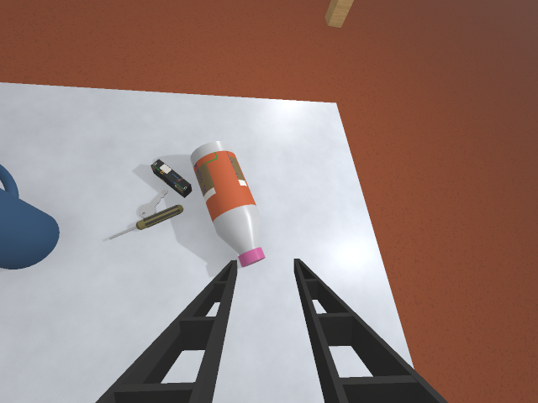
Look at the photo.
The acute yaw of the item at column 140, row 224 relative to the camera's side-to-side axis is 31°.
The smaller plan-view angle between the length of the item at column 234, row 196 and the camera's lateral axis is 67°.
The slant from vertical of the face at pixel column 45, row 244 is 0°.
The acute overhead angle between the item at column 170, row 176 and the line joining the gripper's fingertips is 38°.
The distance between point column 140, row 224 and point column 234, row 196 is 12 centimeters.
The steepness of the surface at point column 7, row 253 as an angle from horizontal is 90°.
